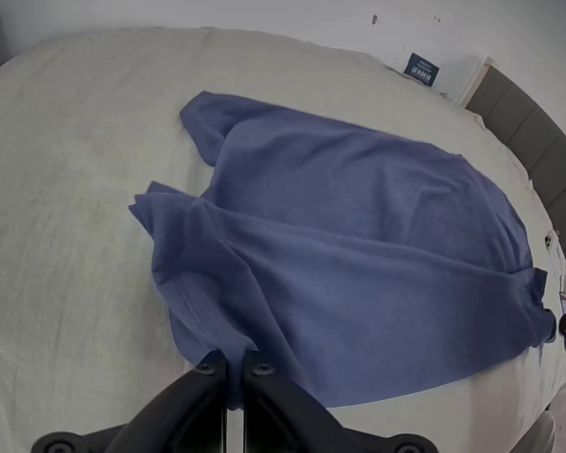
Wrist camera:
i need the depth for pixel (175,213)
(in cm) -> 14.3
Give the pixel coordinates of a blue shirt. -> (335,255)
